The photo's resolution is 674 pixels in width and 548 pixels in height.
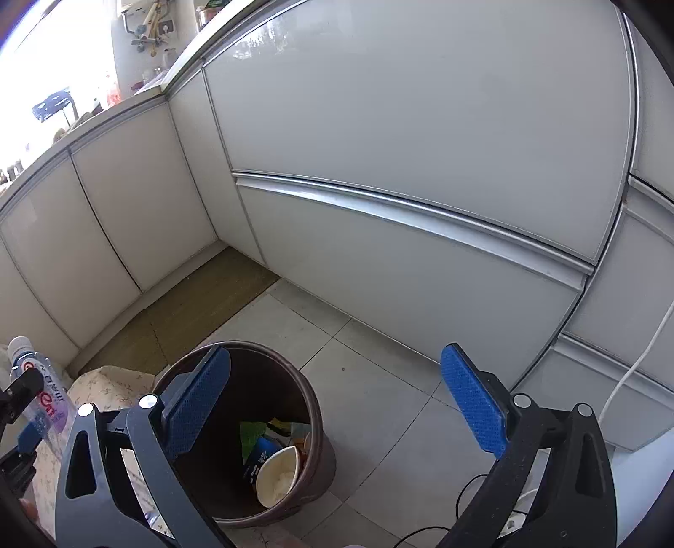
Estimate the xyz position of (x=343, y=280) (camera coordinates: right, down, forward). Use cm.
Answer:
(1.3, 1.2, 54.5)

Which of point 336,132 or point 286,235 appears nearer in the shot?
point 336,132

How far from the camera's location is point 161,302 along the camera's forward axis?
0.91m

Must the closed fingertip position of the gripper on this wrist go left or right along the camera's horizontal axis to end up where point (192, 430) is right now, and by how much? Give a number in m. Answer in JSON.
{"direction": "left", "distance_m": 0.052}

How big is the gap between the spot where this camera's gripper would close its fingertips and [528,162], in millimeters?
237

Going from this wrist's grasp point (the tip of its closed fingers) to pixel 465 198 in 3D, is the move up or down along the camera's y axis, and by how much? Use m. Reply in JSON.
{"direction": "up", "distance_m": 0.122}

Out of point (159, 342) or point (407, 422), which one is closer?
point (407, 422)

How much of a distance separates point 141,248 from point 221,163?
0.51 metres

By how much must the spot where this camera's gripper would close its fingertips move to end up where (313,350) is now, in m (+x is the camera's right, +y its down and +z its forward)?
(-0.064, 0.160, 0.534)

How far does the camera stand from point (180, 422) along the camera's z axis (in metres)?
0.06

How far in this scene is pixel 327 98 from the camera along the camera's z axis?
0.954ft

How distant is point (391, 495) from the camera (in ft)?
1.19

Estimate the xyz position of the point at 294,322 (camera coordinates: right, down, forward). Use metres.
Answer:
(-0.123, 0.137, 0.744)

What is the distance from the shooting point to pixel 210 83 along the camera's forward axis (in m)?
0.43

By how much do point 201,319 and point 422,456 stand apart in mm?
786

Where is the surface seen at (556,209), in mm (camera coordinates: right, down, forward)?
(217, -65, 183)

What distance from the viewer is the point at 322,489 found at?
13.34 inches

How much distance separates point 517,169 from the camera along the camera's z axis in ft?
0.64

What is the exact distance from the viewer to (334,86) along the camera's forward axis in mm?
272

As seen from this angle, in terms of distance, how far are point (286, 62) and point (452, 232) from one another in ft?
1.12

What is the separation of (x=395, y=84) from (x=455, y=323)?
1.156 feet

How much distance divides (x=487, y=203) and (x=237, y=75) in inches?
18.93

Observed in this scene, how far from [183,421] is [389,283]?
40.4cm

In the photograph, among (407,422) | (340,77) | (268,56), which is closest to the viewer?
(340,77)

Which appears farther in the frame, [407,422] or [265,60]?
[407,422]

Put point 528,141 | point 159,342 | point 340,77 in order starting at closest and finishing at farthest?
point 528,141, point 340,77, point 159,342

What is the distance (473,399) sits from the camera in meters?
0.08
